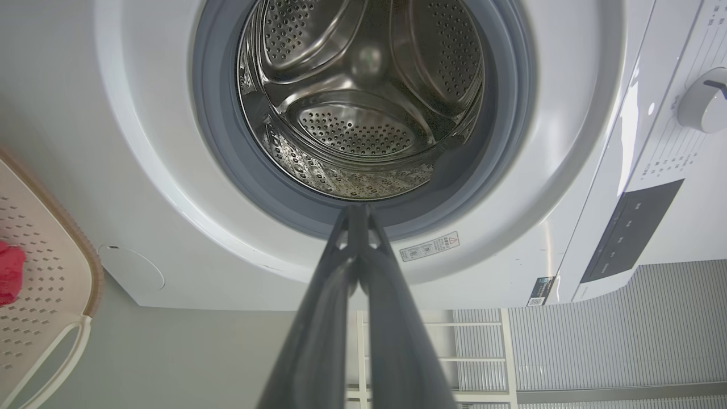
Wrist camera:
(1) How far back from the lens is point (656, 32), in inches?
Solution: approx. 8.4 inches
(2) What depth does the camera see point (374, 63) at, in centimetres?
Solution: approx. 61.3 centimetres
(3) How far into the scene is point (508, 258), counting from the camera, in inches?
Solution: approx. 14.2 inches
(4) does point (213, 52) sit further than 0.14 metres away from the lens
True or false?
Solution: true
